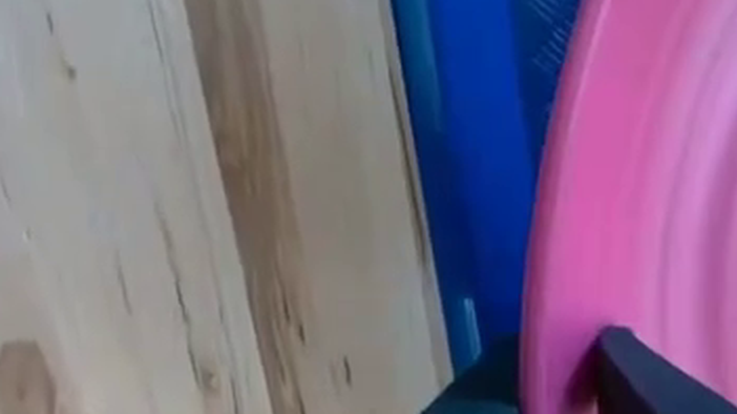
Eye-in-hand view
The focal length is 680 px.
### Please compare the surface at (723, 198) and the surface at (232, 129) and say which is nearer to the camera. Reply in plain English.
The surface at (723, 198) is nearer the lens.

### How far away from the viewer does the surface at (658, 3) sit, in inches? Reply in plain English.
The camera is 3.4 in from the surface at (658, 3).

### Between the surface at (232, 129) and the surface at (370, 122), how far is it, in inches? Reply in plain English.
That's roughly 1.3 in.

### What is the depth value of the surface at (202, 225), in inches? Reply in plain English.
It's roughly 6.9 in from the lens.

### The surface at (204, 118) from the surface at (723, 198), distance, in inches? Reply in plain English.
About 4.6 in apart.

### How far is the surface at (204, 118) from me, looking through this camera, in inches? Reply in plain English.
It's about 6.7 in away.

